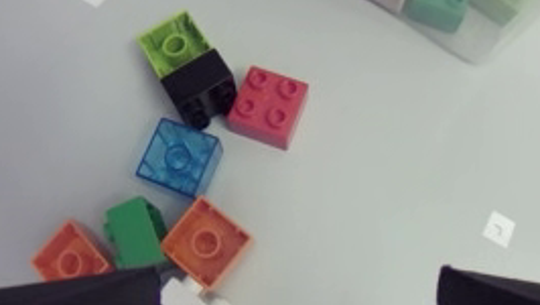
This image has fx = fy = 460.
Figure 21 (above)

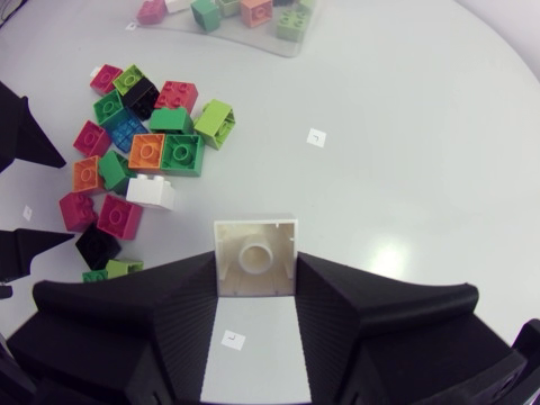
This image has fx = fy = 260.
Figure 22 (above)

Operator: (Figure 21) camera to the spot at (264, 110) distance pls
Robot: 225 millimeters
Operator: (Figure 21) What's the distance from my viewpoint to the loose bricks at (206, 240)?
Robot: 208 millimeters
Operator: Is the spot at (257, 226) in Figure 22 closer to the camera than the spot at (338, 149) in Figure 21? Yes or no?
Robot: Yes
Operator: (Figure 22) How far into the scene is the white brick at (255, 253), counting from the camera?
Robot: 97 millimeters
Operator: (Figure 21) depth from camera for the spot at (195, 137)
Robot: 219 millimeters
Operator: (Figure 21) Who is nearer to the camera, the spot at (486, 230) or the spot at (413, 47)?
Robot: The spot at (486, 230)
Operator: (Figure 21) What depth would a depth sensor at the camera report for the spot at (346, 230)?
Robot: 225 millimeters
